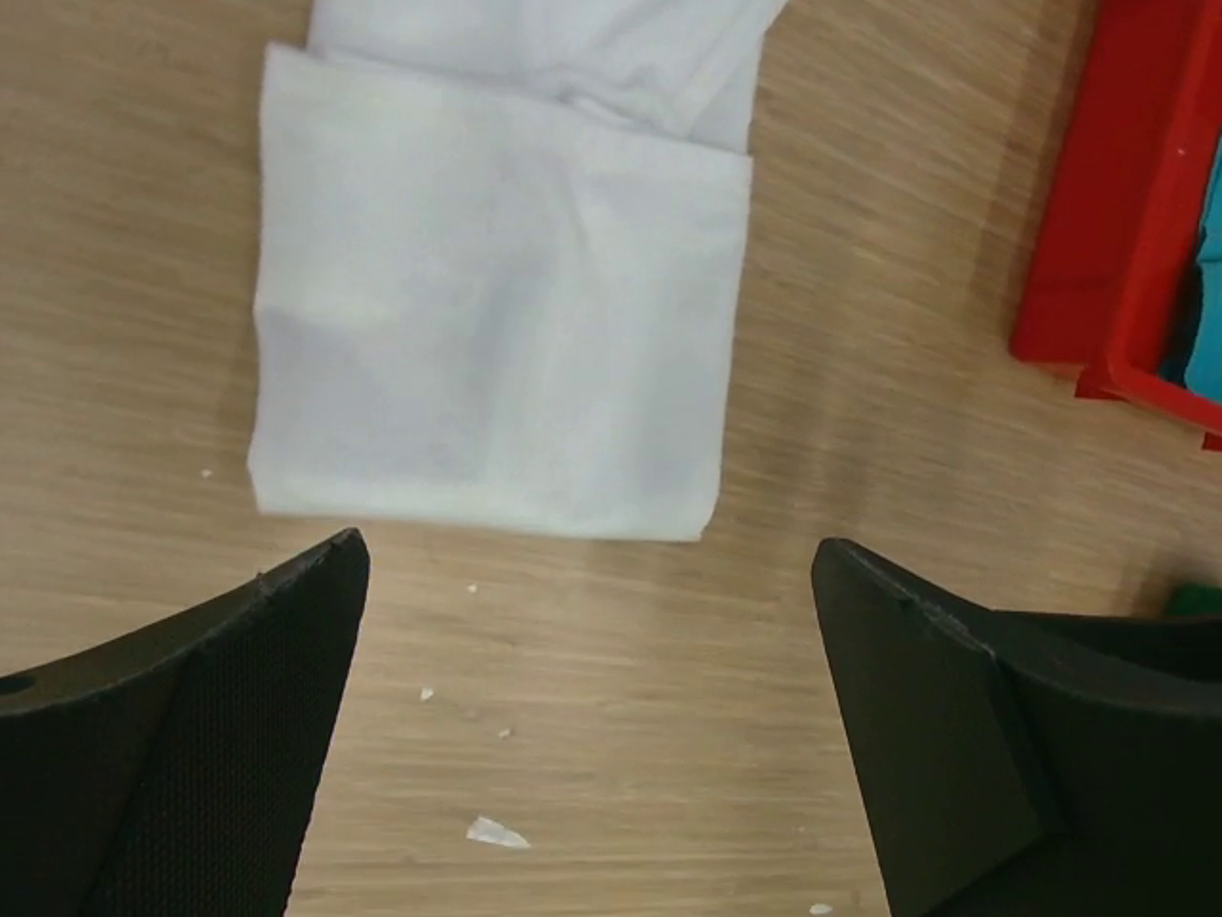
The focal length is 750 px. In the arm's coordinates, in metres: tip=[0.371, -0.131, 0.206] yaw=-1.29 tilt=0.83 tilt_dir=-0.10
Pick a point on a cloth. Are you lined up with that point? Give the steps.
Cloth: at (503, 258)
Spot straight below the gripper: (441, 462)
Error right in the image: about 0.030 m
Error up in the image: about 0.084 m
Image right, in the arm's axes = (cos(yaw), sin(yaw)) = (cos(-1.29), sin(-1.29)) = (0.277, -0.961)
Image up, in the arm's axes = (-sin(yaw), cos(yaw)) = (0.961, 0.277)
Move = error right * image right + error up * image up = 0.030 * (0.277, -0.961) + 0.084 * (0.961, 0.277) = (0.089, -0.006) m
Target = tip + move = (0.371, -0.131) + (0.089, -0.006) = (0.460, -0.137) m
Length of the move = sqrt(0.089^2 + (-0.006)^2) = 0.089 m
Lined up (within 0.02 m)? 0.089 >= 0.02, so no
